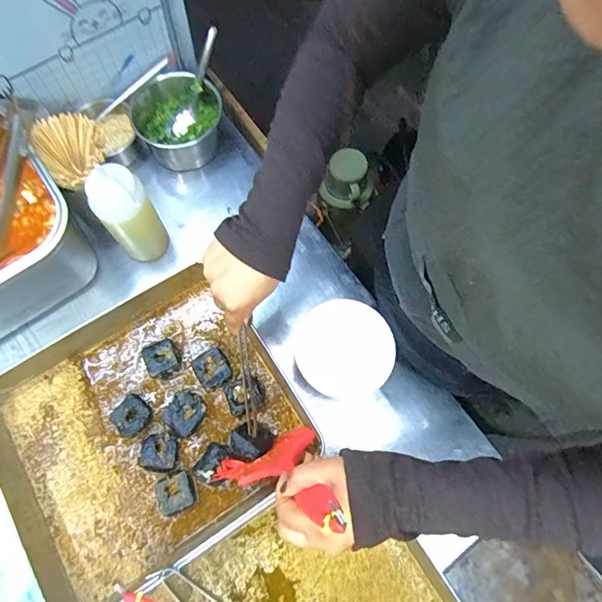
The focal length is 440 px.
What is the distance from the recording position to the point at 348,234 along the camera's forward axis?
65.1 centimetres

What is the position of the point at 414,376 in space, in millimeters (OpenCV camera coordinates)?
(147, 99, 605)

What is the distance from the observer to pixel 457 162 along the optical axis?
0.265 metres

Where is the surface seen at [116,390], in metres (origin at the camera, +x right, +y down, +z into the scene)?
(-0.241, 0.115, 0.556)

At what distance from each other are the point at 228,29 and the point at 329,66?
36.2cm

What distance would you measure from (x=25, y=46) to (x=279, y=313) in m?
0.476

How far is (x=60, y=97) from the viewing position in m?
0.596

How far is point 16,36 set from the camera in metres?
0.494

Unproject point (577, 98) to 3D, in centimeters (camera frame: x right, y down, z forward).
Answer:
(12.1, -9.0, 20.1)

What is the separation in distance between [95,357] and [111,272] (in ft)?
0.408

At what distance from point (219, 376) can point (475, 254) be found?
0.368 m

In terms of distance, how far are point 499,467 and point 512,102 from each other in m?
0.300

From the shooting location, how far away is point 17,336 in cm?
57.6

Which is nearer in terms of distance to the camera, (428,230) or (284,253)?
(428,230)

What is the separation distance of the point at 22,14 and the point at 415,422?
0.700 metres

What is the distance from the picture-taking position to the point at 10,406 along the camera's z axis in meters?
0.534

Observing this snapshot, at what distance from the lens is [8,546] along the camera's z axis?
503mm

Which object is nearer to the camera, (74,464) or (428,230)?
(428,230)

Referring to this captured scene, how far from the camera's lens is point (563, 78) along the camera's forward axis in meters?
0.203

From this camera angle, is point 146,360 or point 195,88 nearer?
point 146,360

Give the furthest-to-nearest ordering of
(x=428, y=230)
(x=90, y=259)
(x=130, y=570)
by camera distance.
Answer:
1. (x=90, y=259)
2. (x=130, y=570)
3. (x=428, y=230)

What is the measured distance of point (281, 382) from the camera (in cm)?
56.2

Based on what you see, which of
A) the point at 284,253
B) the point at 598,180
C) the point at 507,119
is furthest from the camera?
the point at 284,253
